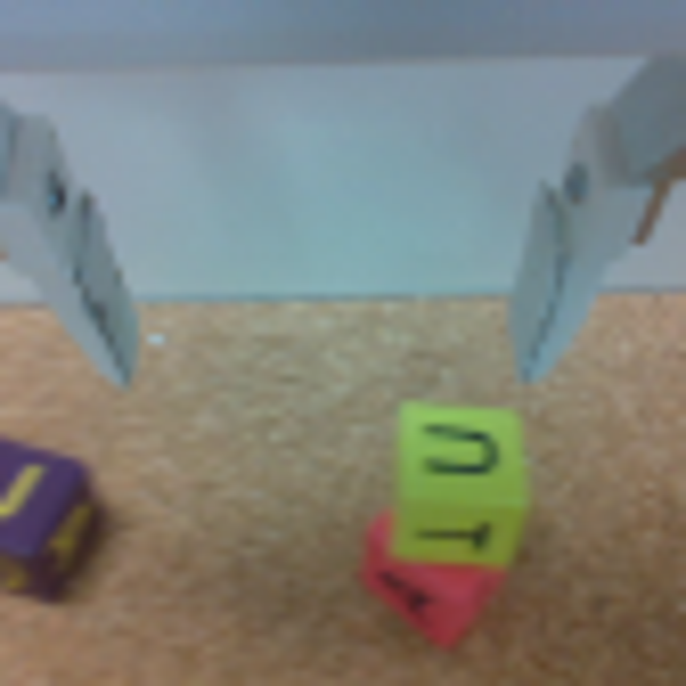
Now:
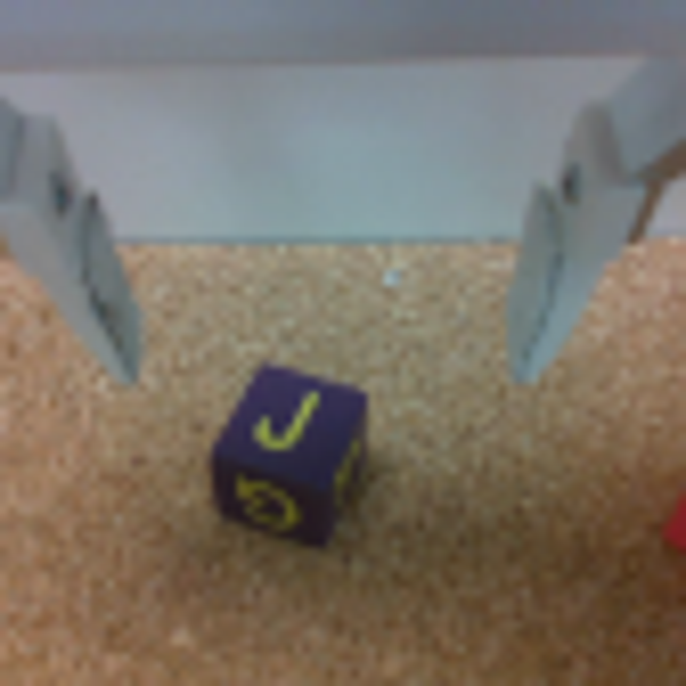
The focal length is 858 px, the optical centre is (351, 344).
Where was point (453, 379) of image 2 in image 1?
[213, 437]
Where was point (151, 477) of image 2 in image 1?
out of view
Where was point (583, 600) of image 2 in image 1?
[292, 641]
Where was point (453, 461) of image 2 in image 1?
[200, 515]
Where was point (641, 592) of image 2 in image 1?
[344, 632]
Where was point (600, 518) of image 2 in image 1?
[321, 565]
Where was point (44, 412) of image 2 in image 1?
out of view
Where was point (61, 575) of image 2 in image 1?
out of view
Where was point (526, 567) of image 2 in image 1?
[248, 613]
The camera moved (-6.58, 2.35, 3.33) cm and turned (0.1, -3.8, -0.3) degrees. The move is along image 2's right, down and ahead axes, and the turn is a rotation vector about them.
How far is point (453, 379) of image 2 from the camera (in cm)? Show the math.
Match in image 1: (213, 437)
Lens distortion: small
Without the rotation = (213, 437) rotated by (-0.1, 3.8, 0.3) degrees = (270, 437)
Disparity in x = 270 − 453 = -183 px
Pixels from centre = 270 − 351 = -81 px
Depth = (focal length × move right − pixels from centre × move ahead) ÷ disparity = (858 × (-6.58) − (-81) × 3.33) ÷ (-183) = (-5645.64 − (-269.73)) ÷ (-183) = -5375.91 ÷ (-183) = 29.4 cm
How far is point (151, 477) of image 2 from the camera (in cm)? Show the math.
Match in image 1: out of view, so can't triangulate
Estimated depth ≈ 27.1 cm
